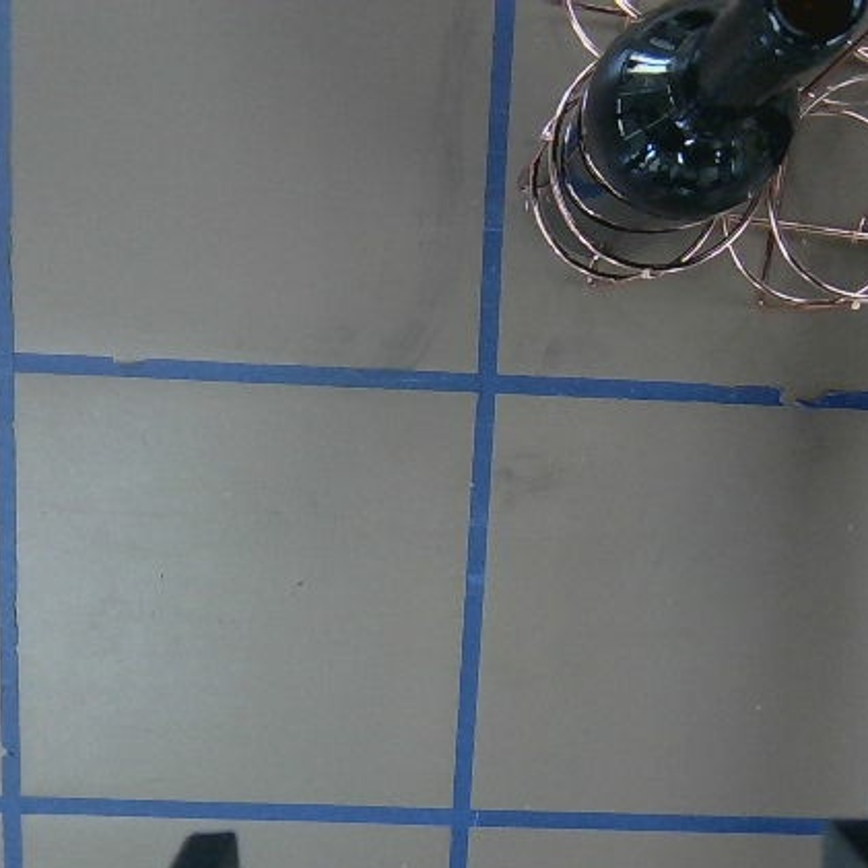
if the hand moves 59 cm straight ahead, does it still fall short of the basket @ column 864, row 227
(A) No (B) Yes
(A)
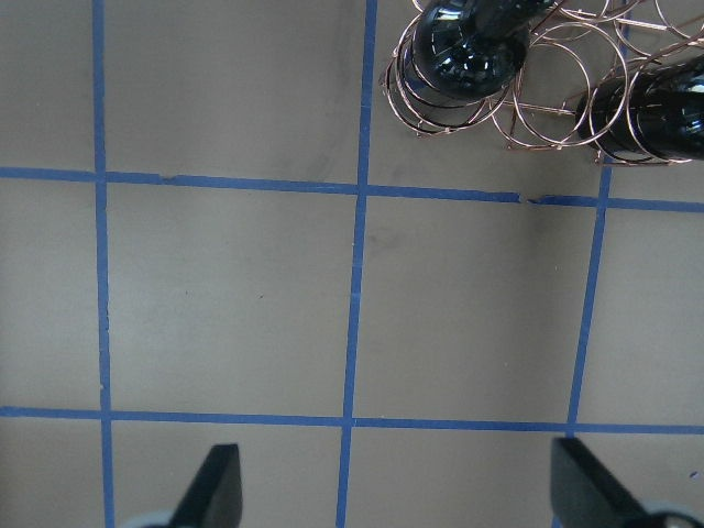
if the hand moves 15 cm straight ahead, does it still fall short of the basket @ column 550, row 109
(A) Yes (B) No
(A)
